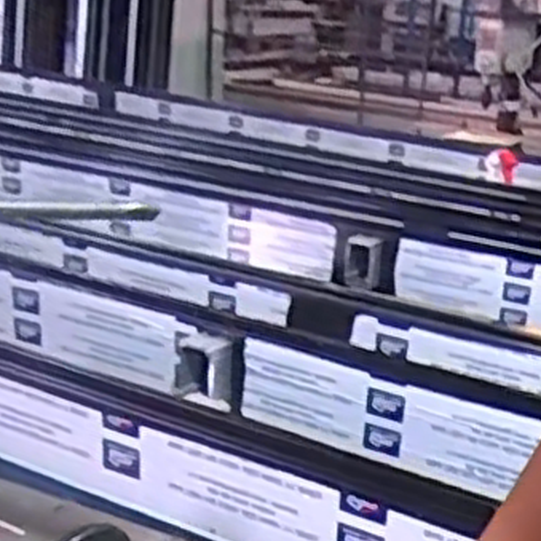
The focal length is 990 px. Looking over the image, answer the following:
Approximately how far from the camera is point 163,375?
1169mm

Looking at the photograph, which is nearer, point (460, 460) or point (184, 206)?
point (460, 460)

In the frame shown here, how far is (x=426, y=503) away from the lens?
2.414ft

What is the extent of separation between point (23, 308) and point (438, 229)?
679 millimetres

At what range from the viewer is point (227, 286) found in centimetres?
129.0

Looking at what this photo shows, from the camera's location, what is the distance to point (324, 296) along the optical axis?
129.0 cm

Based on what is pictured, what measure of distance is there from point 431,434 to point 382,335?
0.729 ft

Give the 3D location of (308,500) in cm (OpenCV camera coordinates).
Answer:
(3.0, 18.4, 78.3)

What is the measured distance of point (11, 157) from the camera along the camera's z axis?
201.8cm

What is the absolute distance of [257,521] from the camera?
82.3 cm

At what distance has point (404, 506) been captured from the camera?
735 mm

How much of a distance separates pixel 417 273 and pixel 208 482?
0.79 m

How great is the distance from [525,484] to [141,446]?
517mm

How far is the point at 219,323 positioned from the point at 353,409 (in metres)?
0.20

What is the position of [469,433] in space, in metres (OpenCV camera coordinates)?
(0.196, 0.159, 0.952)

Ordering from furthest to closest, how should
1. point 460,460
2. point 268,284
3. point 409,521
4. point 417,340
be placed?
1. point 268,284
2. point 417,340
3. point 460,460
4. point 409,521

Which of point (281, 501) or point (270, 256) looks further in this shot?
point (270, 256)

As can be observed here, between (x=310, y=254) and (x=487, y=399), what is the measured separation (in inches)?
30.71

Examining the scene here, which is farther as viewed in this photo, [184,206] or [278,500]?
[184,206]

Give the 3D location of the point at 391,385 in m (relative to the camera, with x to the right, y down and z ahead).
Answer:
(0.123, 0.116, 0.997)

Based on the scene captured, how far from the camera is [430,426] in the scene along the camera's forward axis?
97.9 cm

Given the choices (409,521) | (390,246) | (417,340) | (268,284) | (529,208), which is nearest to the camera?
(409,521)

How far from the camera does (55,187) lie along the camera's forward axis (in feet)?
6.42
